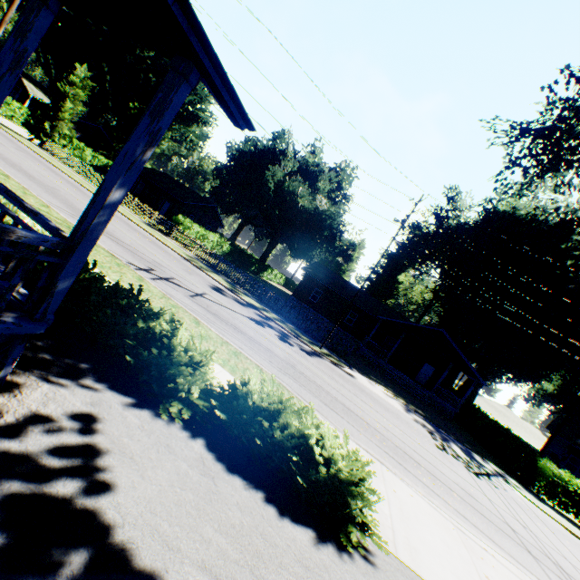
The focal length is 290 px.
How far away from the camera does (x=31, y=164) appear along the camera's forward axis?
18109mm

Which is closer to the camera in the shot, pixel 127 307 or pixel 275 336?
pixel 127 307

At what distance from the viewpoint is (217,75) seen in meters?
2.94

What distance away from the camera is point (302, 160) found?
43.4 meters

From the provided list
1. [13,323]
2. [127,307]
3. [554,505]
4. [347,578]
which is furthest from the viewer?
[554,505]

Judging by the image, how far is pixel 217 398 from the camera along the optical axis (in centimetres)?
577

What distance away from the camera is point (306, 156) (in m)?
47.4

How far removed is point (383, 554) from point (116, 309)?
650 cm

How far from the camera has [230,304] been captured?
52.0 feet

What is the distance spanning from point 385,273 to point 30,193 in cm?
5790

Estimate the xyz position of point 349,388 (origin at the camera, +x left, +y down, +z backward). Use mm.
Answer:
(-2947, 4882, -14398)

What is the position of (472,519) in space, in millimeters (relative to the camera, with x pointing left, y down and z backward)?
(-5416, 6814, -8602)

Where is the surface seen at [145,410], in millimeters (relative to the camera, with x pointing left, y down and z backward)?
(2344, 1962, -4703)

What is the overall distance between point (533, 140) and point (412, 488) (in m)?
13.4

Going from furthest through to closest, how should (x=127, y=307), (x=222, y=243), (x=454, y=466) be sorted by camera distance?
(x=222, y=243), (x=454, y=466), (x=127, y=307)

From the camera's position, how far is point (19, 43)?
3.79m

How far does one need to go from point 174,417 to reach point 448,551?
6421 millimetres

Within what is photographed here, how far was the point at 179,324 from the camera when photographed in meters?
6.15

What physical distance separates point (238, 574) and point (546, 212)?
186ft

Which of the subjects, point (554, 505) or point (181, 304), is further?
point (554, 505)

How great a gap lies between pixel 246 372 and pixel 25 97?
69509mm

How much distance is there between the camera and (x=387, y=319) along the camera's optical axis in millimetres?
28781

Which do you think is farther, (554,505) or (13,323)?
(554,505)
